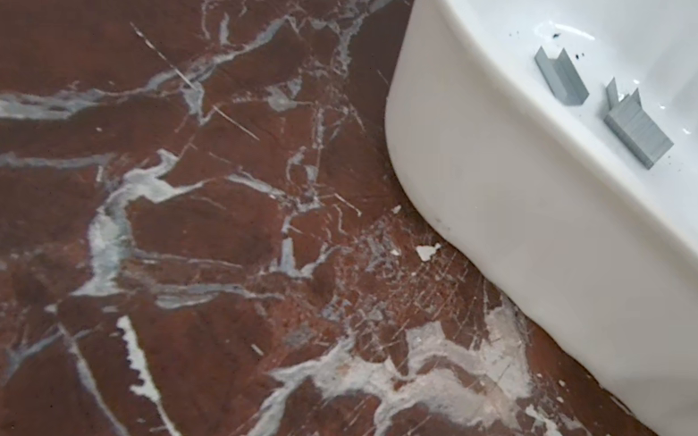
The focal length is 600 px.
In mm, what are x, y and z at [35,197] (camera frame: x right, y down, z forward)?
(-66, -2, 156)

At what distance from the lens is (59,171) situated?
16.2cm

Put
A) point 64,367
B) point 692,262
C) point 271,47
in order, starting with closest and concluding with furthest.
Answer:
point 692,262, point 64,367, point 271,47

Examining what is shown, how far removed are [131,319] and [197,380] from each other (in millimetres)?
19

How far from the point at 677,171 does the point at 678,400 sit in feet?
0.413

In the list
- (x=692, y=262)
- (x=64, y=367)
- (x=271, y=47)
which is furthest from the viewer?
(x=271, y=47)

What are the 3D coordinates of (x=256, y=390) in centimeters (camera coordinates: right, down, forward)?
(-2.0, 3.7, 14.3)

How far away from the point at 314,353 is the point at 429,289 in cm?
3.9

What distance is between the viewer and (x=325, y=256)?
168 mm

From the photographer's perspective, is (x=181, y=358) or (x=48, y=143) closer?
(x=181, y=358)

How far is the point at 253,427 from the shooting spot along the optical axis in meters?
0.138

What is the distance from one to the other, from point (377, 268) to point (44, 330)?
0.076 m

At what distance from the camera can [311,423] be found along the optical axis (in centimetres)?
14.1

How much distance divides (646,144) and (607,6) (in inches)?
2.25

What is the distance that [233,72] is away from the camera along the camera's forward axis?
0.195m

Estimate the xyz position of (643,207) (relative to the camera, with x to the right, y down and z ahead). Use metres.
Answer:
(0.060, -0.003, 0.114)

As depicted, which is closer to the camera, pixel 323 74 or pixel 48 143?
pixel 48 143

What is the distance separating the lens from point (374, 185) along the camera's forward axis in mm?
187

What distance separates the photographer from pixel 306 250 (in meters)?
0.167

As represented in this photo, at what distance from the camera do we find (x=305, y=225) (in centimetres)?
17.2

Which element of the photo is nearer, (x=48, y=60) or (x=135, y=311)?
(x=135, y=311)

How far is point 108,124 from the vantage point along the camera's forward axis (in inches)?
6.80

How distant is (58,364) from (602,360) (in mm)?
128
